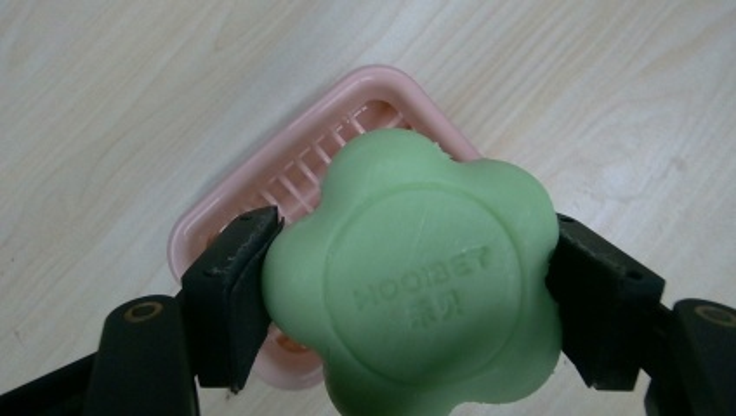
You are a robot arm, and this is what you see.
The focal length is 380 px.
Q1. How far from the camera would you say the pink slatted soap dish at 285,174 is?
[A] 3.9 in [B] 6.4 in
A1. [B]

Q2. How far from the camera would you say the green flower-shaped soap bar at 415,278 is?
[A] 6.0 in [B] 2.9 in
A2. [B]

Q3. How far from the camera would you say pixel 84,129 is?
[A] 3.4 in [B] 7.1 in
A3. [B]

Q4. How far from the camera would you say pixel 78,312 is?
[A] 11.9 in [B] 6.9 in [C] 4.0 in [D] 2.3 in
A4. [B]

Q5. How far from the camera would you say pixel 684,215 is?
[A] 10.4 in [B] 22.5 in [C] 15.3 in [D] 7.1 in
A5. [D]

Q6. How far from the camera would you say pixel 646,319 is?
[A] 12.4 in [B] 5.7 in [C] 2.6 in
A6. [C]

